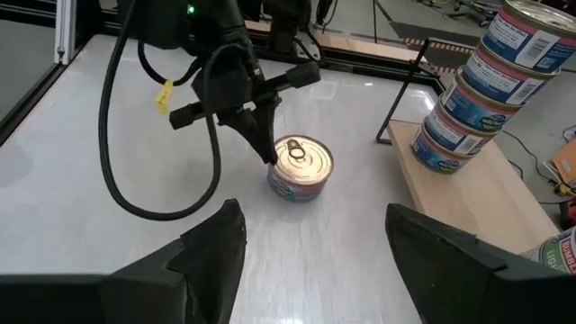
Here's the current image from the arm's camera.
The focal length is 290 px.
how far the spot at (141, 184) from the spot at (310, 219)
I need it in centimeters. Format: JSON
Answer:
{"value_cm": 21.6}
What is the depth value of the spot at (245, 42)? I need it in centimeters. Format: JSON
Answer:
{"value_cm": 30.1}
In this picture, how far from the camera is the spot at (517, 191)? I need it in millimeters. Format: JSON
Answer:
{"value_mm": 433}
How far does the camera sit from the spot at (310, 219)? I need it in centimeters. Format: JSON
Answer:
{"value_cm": 37.8}
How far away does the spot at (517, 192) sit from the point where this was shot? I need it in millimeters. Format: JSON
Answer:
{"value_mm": 431}
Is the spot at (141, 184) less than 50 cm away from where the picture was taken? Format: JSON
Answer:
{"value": true}
